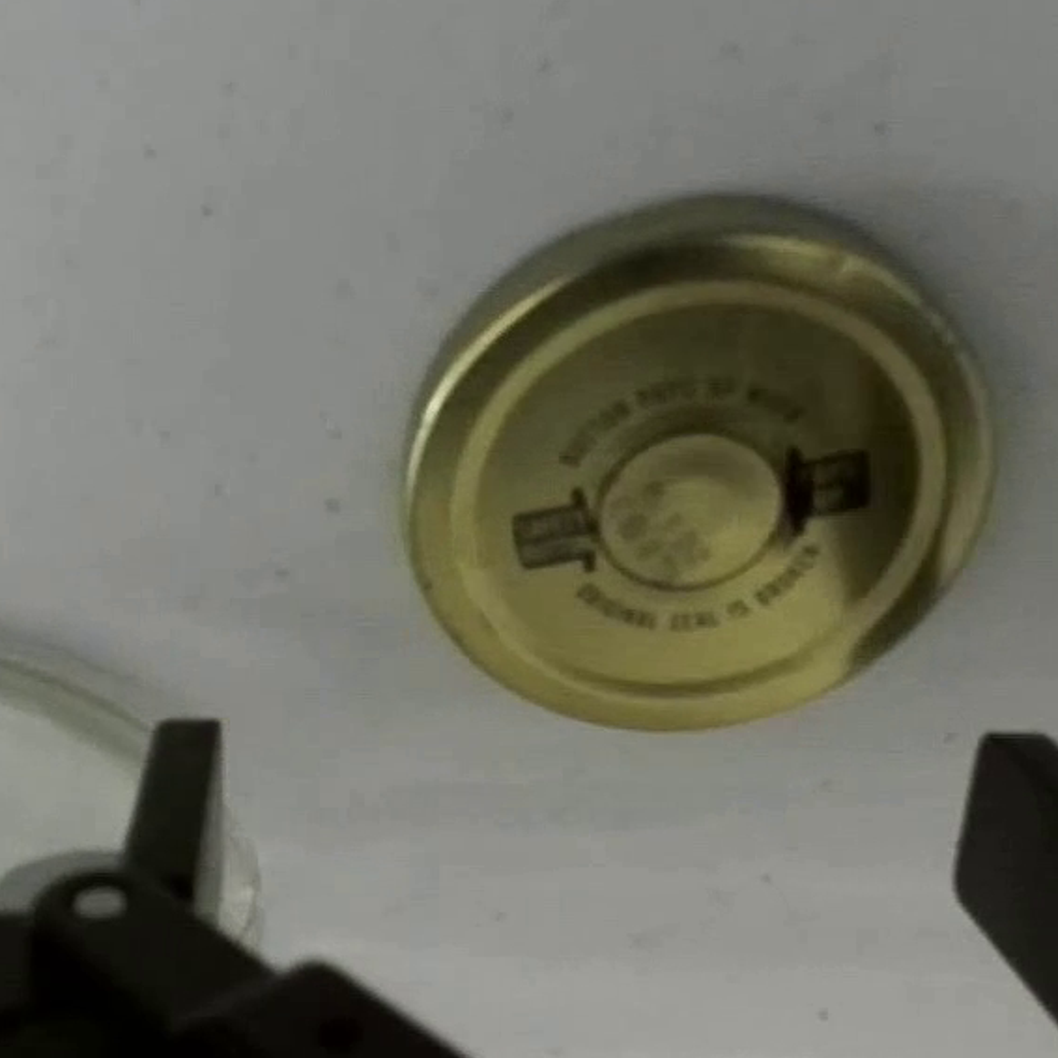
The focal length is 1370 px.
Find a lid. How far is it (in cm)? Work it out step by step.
Location: (696, 481)
Edges: (473, 662), (904, 274)
Size in pixels = sqrt((904 - 473)^2 + (662 - 274)^2) = 580 px
Physical size ≈ 6.7 cm
Distance = focal length * physical size / size in pixels = 1370 * 6.7 / 580 = 15.8 cm
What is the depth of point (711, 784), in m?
0.195
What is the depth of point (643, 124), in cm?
14.3
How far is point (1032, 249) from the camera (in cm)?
14.8
